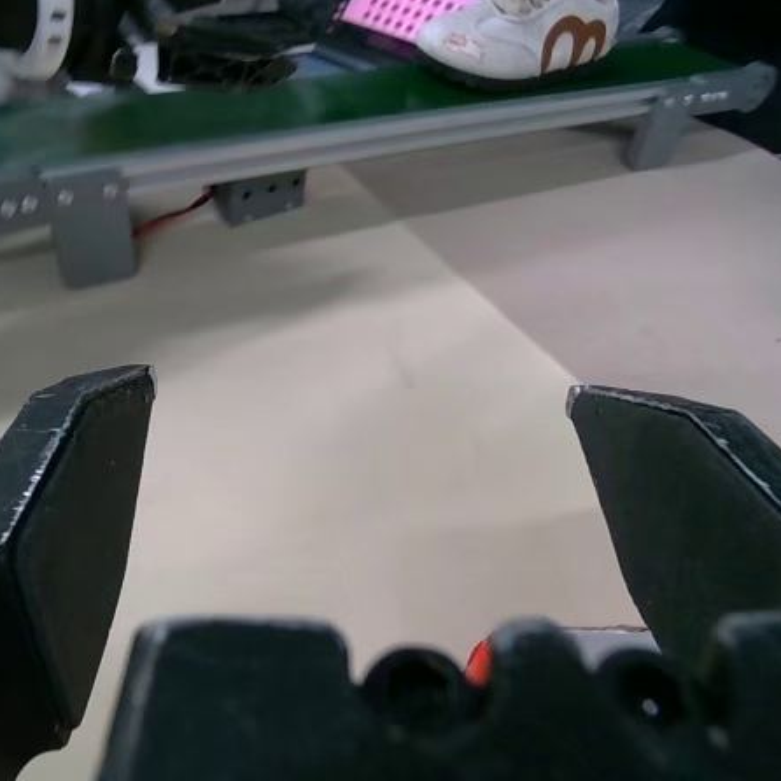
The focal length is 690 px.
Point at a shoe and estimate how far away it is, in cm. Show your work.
Pixel: (548, 23)
Edge pixels: (417, 43), (616, 5)
Size in the image = sqrt((616 - 417)^2 + (43 - 5)^2) = 203 px
Actual size ≈ 15.4 cm
Depth = focal length * actual size / size in the image = 690 * 15.4 / 203 = 52.3 cm
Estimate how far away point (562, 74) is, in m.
0.51
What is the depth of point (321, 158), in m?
0.41
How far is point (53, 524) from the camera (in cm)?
6.5
